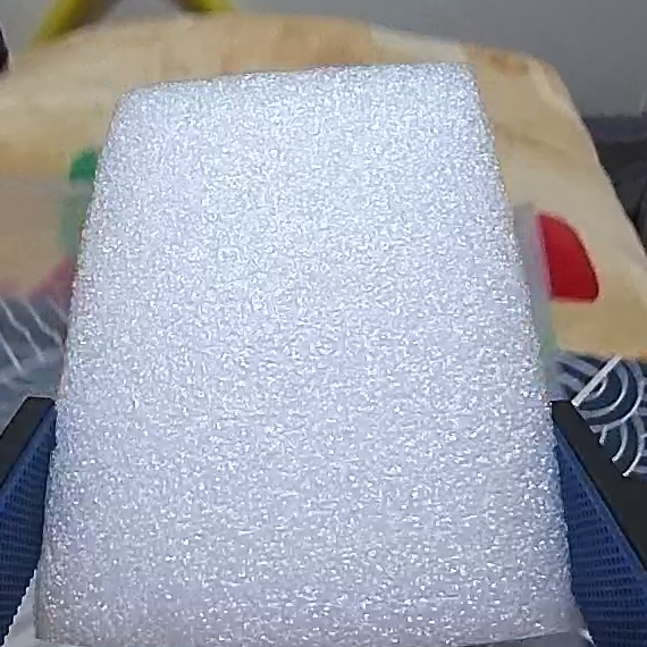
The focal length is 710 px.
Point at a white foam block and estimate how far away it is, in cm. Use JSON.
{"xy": [303, 433], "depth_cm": 9.9}
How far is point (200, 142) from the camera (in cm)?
13.1
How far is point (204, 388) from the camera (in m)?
0.104
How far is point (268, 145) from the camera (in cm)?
12.8
